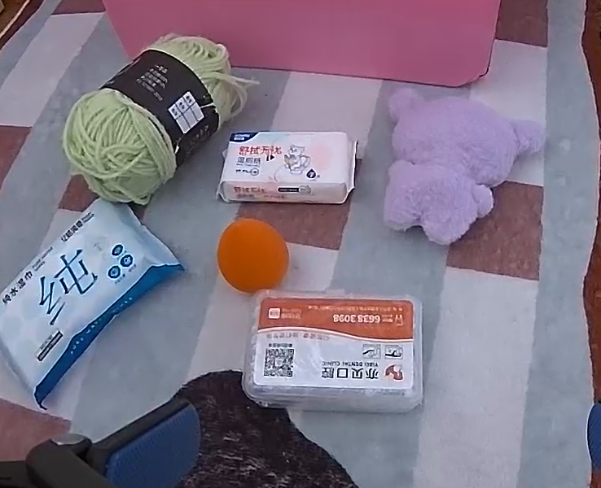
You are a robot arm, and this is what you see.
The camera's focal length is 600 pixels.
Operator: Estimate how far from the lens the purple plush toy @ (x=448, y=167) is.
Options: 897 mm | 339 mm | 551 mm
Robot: 339 mm
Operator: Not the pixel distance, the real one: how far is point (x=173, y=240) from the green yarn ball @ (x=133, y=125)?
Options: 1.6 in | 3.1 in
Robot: 3.1 in
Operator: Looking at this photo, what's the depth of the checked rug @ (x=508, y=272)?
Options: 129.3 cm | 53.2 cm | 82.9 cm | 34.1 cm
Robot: 34.1 cm
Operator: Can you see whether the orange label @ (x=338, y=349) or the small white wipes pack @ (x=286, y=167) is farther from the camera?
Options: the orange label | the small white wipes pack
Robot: the small white wipes pack
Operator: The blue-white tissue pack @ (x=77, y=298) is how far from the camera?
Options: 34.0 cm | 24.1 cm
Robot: 34.0 cm
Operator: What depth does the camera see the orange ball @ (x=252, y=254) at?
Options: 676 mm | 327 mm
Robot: 327 mm
